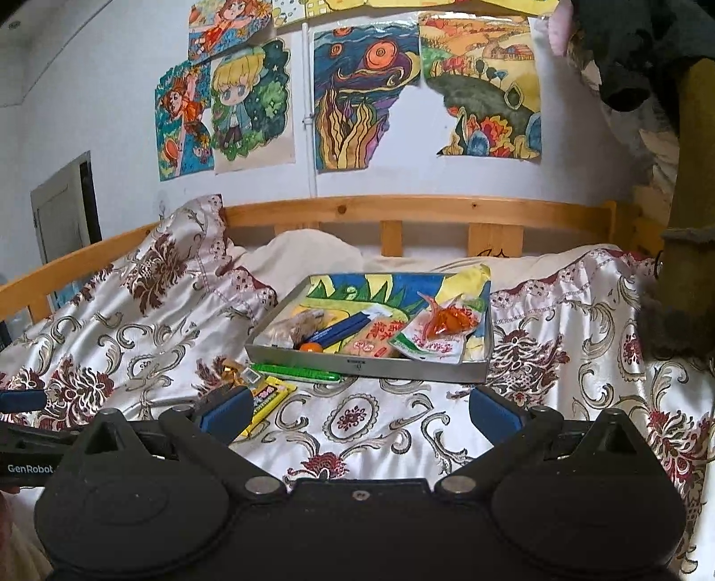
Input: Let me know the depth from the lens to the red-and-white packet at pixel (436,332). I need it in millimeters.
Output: 446 mm
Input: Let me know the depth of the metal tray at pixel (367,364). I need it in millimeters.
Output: 423 mm
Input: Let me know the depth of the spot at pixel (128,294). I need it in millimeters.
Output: 463 mm
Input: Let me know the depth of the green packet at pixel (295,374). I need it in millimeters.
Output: 455 mm
